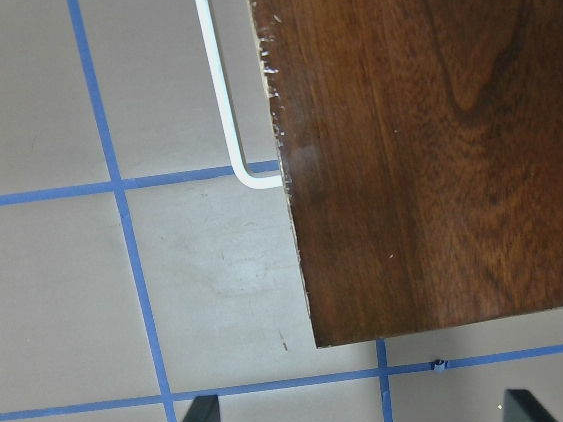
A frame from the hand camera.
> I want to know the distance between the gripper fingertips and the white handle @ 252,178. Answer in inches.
7.1
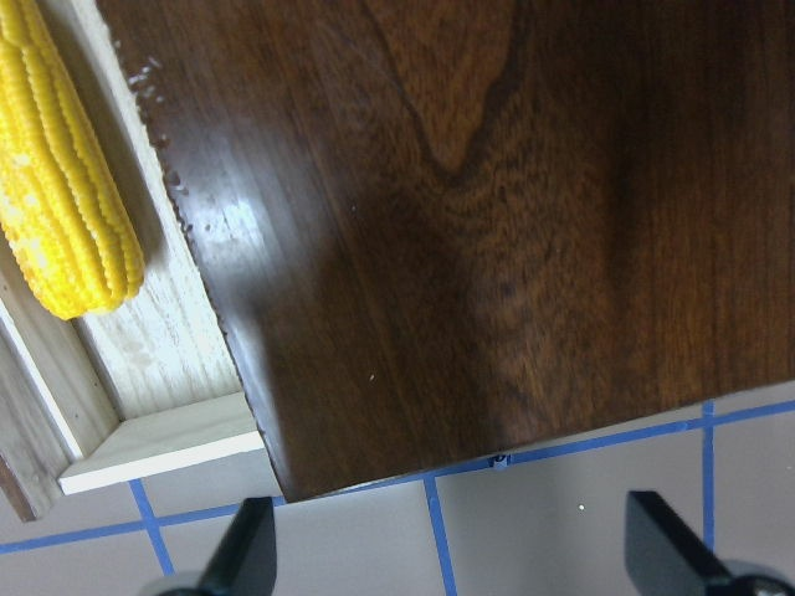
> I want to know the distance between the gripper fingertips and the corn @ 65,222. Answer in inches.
8.0
